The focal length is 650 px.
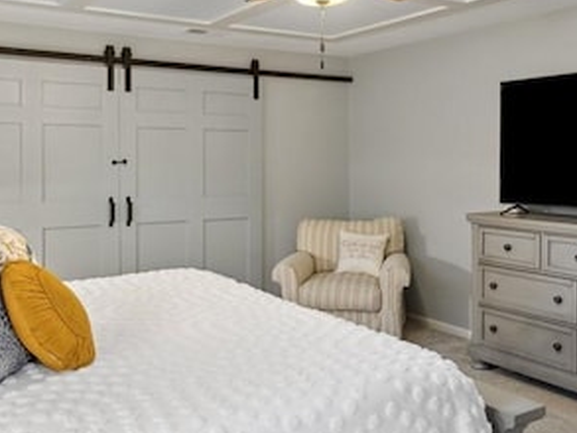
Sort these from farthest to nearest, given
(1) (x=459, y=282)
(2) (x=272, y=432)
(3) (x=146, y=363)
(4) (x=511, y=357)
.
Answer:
(1) (x=459, y=282) > (4) (x=511, y=357) > (3) (x=146, y=363) > (2) (x=272, y=432)

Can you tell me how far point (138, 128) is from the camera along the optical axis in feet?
16.0

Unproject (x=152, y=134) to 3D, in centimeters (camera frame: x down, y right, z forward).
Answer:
(-63, -105, 494)

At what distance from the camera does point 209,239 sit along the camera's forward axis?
17.3 ft

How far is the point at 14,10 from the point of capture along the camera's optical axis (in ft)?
13.1

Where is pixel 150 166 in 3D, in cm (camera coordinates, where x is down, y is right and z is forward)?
(-39, -106, 497)

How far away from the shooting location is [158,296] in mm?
2656

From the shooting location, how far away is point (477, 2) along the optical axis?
12.7 ft

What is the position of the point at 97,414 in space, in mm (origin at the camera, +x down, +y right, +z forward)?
(446, -434, 1499)

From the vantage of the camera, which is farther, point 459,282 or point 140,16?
point 459,282

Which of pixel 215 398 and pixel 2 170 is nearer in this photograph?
pixel 215 398

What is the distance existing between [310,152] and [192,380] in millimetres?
4200

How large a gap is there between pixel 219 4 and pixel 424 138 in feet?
6.82

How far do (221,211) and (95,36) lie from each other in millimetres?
1676

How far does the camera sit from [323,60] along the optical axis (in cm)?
575

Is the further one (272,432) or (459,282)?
(459,282)

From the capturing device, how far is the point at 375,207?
5741 mm

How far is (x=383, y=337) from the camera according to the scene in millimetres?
2100

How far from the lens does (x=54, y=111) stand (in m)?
4.53

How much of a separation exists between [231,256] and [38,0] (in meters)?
2.49

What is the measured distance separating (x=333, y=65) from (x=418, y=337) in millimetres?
2499

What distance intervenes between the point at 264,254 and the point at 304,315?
10.6ft

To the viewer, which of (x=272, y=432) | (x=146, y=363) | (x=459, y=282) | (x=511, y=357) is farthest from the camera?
(x=459, y=282)
